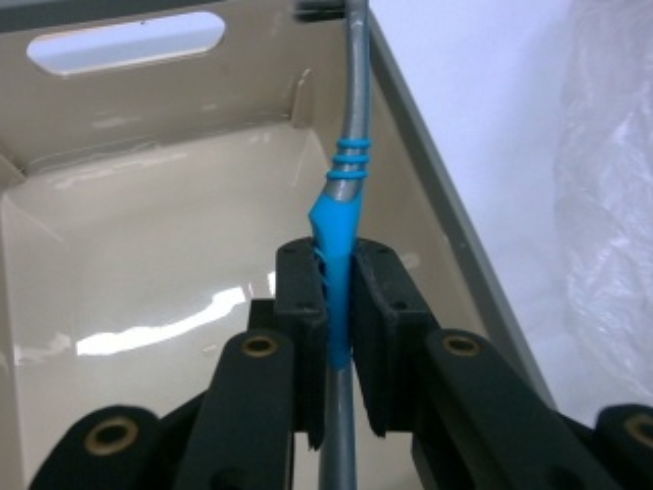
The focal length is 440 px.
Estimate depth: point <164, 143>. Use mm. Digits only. 238
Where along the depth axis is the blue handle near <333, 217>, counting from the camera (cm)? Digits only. 8.7
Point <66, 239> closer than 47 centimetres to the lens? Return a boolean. true
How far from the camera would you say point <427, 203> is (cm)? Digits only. 16.1
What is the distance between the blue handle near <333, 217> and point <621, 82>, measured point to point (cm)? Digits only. 30.0
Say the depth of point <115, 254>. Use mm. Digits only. 216
